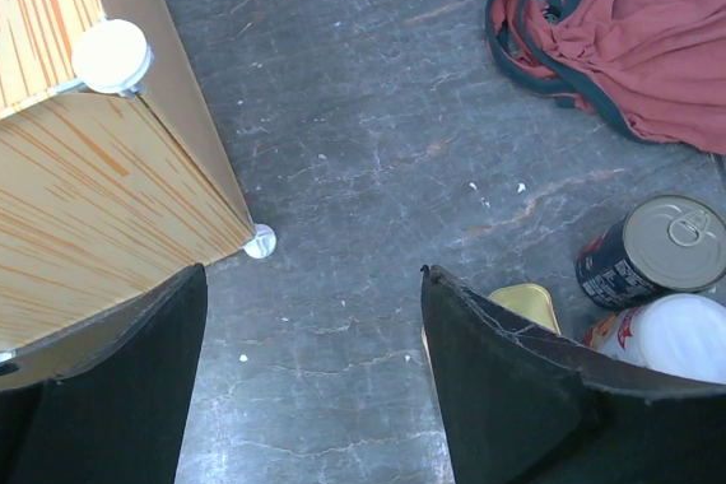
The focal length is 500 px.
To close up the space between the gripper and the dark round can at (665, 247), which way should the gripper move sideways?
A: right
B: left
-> A: right
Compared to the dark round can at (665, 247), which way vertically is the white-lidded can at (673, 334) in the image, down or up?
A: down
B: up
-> A: down
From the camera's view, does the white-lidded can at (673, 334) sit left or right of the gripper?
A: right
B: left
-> A: right
